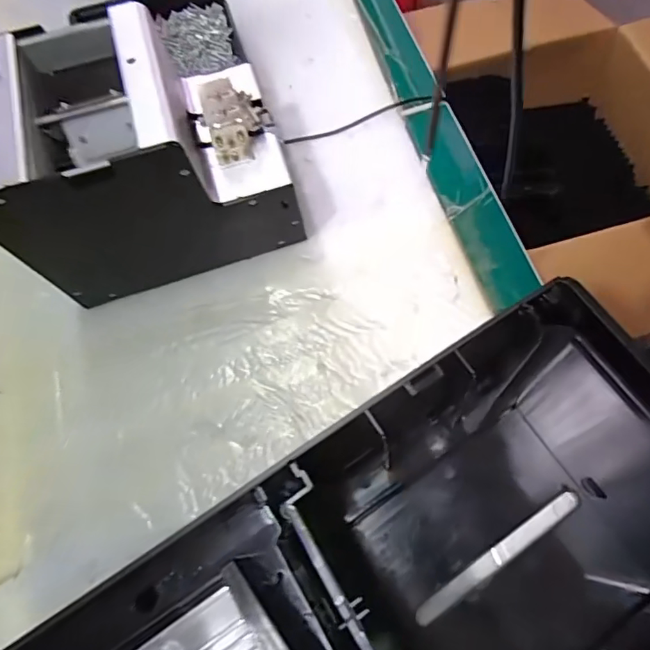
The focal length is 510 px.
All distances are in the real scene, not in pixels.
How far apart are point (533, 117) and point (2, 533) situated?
1.043 m

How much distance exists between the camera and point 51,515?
357 millimetres

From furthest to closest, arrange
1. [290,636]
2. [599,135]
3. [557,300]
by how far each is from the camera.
[599,135] > [557,300] > [290,636]

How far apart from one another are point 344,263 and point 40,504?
0.876 ft

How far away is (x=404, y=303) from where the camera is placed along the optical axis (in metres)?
0.385

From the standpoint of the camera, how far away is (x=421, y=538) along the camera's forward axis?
32.5cm

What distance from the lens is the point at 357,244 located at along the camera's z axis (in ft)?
1.342

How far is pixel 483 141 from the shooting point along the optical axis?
33.30 inches

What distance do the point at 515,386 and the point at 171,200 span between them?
25.2 cm

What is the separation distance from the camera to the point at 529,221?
34.55 inches

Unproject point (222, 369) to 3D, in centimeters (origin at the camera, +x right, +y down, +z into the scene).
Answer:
(-7.4, 3.2, 38.3)

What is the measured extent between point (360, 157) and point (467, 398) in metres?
0.226

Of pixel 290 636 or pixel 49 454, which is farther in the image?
pixel 49 454

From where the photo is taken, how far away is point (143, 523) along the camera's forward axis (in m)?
0.347

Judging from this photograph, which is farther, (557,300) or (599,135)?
(599,135)

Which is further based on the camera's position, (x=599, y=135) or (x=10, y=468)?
(x=599, y=135)

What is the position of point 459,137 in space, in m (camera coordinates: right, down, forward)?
(0.123, -0.171, 0.451)

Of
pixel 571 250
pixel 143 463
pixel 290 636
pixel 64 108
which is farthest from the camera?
pixel 571 250

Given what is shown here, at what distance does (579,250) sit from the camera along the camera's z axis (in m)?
0.722

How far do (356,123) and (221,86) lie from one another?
0.139m

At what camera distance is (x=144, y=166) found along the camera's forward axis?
29.9cm

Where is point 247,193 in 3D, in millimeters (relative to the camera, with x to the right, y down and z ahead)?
(-52, -90, 350)

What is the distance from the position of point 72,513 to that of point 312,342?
19.2 cm
